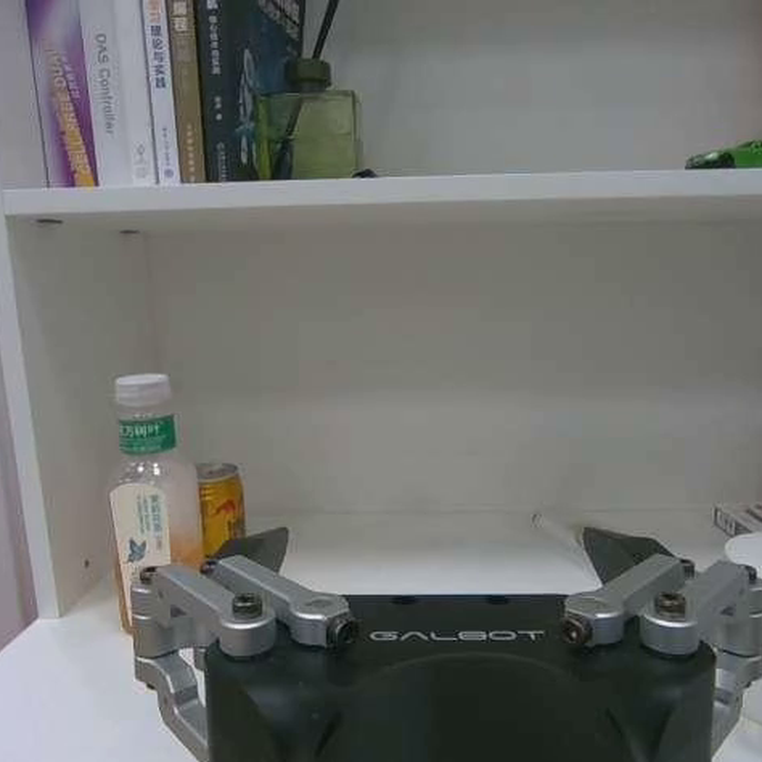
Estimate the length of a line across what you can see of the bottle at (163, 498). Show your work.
Actual size: about 6.4 cm
Edge pixels: (110, 504), (198, 495)
Apparent size = sqrt((198 - 110)^2 + (504 - 495)^2) = 88 px
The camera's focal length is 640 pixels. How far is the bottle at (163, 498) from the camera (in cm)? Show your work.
Depth = focal length * actual size / apparent size = 640 * 6.4 / 88 = 46.5 cm
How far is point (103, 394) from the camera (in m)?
0.604
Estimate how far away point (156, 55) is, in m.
0.489
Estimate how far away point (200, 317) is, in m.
0.714
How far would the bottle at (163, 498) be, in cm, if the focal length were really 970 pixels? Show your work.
Depth = focal length * actual size / apparent size = 970 * 6.4 / 88 = 70.5 cm
